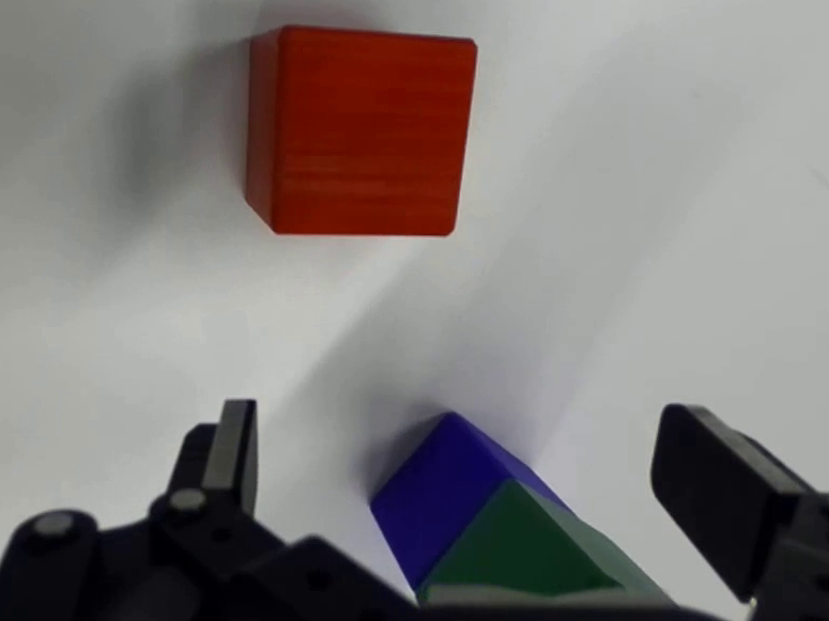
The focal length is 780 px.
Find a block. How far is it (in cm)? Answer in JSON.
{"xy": [359, 93], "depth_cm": 19.7}
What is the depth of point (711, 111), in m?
0.273
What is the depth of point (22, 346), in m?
0.242
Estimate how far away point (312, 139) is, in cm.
19.9
